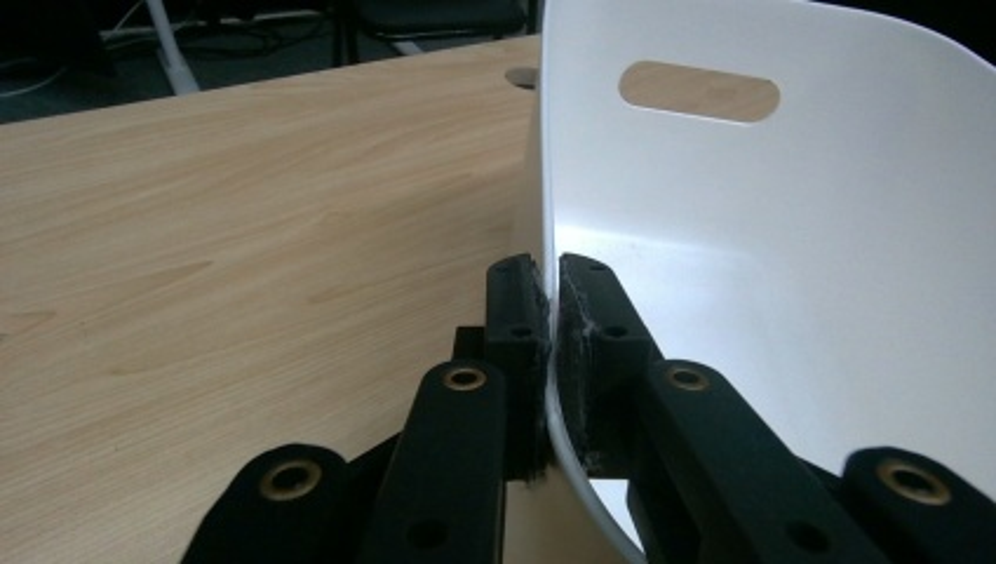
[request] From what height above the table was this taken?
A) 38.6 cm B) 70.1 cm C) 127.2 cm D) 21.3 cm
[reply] D) 21.3 cm
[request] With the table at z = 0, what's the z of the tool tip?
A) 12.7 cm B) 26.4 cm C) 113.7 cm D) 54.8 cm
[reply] A) 12.7 cm
